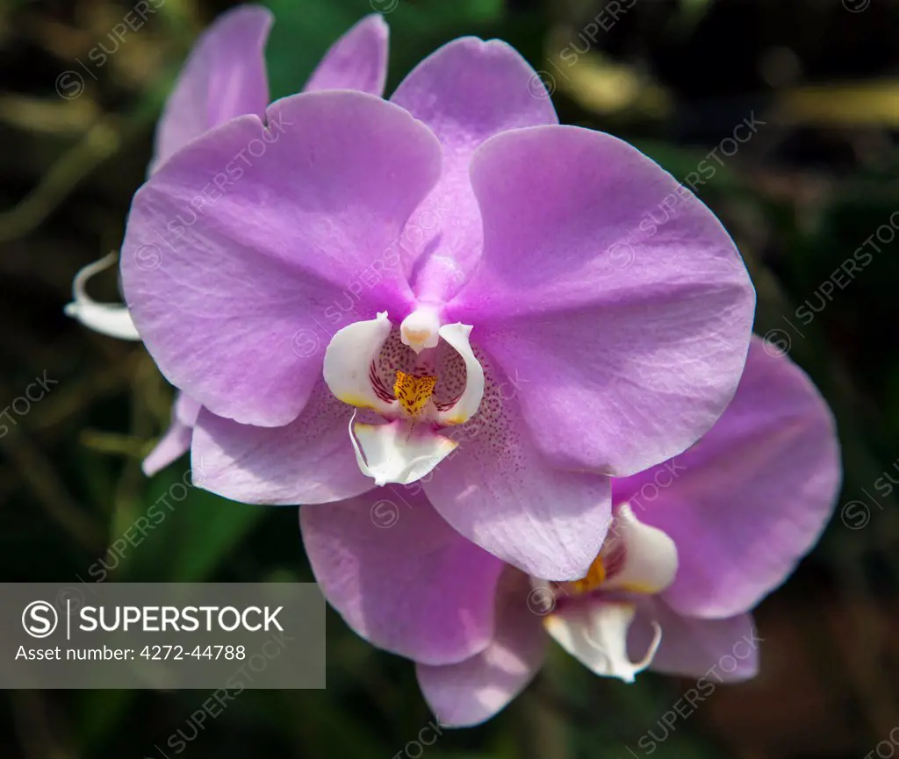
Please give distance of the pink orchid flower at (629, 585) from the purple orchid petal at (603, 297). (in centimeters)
5.4
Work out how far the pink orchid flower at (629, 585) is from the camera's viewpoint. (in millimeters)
244
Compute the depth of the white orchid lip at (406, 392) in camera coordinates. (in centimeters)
22.7
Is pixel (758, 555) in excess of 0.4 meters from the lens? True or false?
False.
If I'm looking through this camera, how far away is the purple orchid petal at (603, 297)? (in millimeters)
221
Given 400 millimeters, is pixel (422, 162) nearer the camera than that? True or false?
True.
